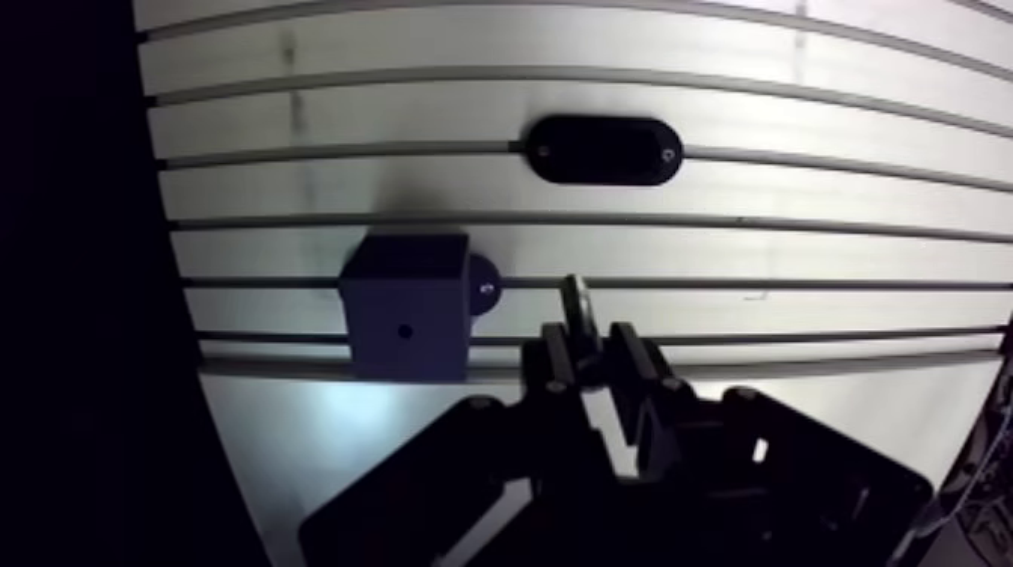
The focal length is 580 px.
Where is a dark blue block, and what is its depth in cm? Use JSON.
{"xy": [404, 309], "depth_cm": 35.2}
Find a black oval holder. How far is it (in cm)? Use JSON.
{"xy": [602, 150], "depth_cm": 36.0}
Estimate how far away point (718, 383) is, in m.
0.439
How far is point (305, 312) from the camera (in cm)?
43.7
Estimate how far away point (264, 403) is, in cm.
46.4
